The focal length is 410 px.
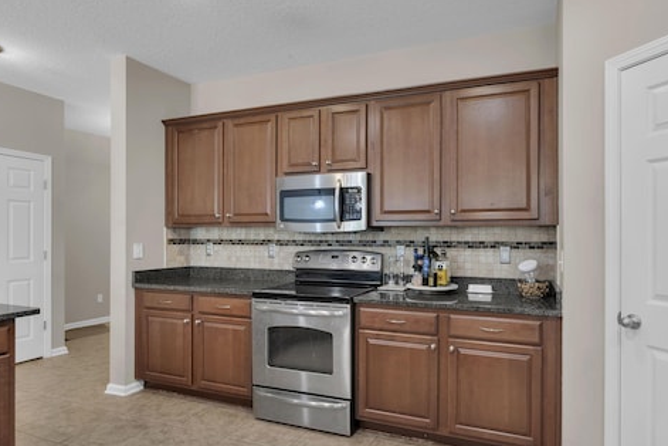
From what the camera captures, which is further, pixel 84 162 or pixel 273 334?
pixel 84 162

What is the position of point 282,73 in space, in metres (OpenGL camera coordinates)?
(-0.45, 1.36, -3.80)

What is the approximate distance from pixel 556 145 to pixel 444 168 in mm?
713

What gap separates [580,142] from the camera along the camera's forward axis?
6.47 feet

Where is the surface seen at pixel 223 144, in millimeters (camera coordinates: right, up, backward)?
(-950, 687, -3685)

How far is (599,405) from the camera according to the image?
1876 millimetres

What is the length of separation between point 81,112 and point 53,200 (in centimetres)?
119

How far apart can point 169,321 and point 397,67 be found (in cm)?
277

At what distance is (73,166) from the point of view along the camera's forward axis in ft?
19.2

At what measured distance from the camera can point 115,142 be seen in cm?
360

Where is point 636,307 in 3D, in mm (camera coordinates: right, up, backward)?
(1353, -377, -1723)

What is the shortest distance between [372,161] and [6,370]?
2.43 m

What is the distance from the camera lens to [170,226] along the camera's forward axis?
156 inches

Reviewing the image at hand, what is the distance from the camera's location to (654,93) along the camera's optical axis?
1.66 metres

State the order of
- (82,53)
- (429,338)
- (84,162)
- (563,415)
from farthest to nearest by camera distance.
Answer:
(84,162) → (82,53) → (429,338) → (563,415)

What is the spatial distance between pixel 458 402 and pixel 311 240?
1.81 meters

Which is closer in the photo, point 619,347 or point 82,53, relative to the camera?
point 619,347

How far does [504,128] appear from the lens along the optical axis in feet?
8.59

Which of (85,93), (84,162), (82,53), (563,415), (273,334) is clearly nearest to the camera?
(563,415)

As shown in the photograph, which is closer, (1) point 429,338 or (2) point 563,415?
(2) point 563,415

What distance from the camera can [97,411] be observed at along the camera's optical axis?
3174 millimetres

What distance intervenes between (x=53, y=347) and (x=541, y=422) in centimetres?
488

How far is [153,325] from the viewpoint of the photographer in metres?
3.51
